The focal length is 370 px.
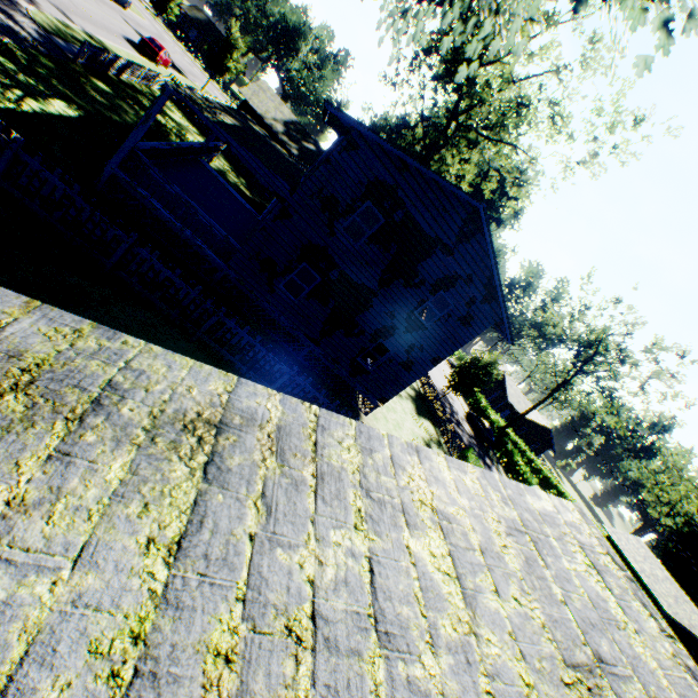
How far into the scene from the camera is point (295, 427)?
2911 millimetres

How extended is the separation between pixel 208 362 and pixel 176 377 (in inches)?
389

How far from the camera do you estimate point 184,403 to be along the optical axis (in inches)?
100

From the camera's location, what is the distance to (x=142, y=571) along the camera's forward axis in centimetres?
163

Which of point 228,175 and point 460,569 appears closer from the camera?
point 460,569

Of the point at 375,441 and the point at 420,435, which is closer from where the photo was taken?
the point at 375,441

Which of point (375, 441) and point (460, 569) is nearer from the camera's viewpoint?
point (460, 569)

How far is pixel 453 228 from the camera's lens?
1488cm

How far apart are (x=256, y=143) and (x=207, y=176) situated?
20.7ft

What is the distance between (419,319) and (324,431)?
14345mm

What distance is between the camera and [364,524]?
245 cm

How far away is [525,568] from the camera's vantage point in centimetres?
290

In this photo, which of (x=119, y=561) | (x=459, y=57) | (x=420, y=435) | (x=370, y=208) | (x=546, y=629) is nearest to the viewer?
(x=119, y=561)

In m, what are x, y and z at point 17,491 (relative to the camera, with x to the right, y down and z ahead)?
(-1.47, 0.63, 1.64)

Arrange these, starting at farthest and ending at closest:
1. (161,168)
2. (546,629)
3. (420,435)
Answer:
(420,435) > (161,168) > (546,629)

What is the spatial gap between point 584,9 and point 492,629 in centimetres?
1039

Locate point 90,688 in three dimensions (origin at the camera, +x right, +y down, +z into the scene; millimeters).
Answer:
(-894, 1176, 1277)

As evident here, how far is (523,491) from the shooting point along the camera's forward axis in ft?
12.7

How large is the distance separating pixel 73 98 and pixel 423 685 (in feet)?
77.0

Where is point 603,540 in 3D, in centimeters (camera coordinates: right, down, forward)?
(268, 201, 382)

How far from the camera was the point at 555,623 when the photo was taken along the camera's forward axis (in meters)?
2.58

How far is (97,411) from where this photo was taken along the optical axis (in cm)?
216

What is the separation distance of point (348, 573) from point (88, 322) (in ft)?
8.24
